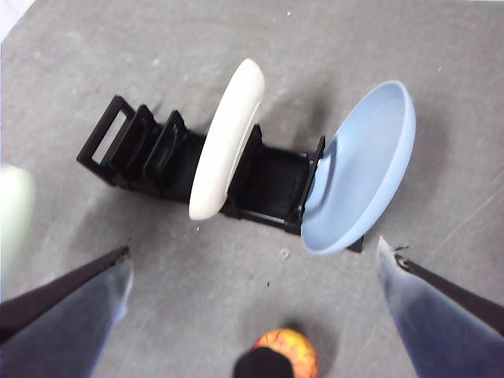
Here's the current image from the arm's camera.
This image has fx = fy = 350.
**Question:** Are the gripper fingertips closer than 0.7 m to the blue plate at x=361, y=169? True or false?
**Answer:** true

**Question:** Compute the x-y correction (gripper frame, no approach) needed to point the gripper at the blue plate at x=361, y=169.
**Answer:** right: 0.119 m, down: 0.056 m

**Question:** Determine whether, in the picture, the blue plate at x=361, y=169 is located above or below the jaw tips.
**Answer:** above

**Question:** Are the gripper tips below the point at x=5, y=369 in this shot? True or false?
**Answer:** false

